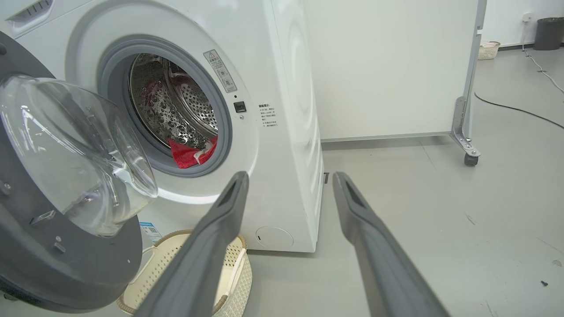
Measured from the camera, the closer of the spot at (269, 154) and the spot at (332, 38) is the spot at (269, 154).
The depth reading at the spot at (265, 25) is 34.1 cm.
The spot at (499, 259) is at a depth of 54.1 cm.
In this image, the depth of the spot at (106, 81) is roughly 47.2 cm.
